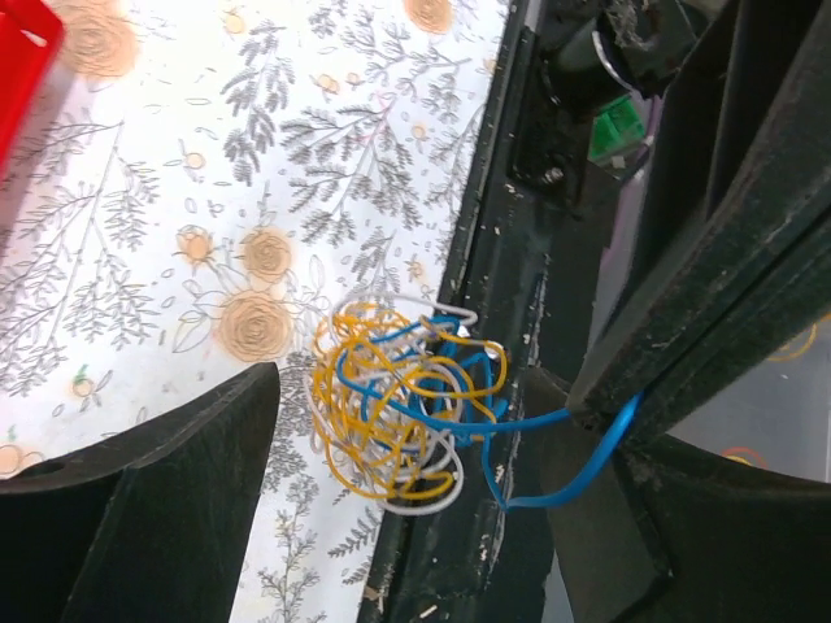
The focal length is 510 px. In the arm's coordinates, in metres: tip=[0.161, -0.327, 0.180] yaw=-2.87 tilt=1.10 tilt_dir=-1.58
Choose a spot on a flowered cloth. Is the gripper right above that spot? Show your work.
Flowered cloth: pixel (196, 195)
Going straight down, the gripper lands at: (400, 377)
Error right in the picture: about -0.047 m
Error up in the picture: about 0.102 m
Picture right, in the arm's axes = (cos(yaw), sin(yaw)) = (cos(-2.87), sin(-2.87)) = (-0.963, -0.268)
Picture up, in the arm's axes = (-sin(yaw), cos(yaw)) = (0.268, -0.963)
Move = error right * picture right + error up * picture up = -0.047 * (-0.963, -0.268) + 0.102 * (0.268, -0.963) = (0.073, -0.086) m
Goal = tip + move = (0.161, -0.327) + (0.073, -0.086) = (0.234, -0.413) m
Length of the move = sqrt(0.073^2 + (-0.086)^2) = 0.113 m
Lined up (within 0.02 m)? 0.113 >= 0.02, so no
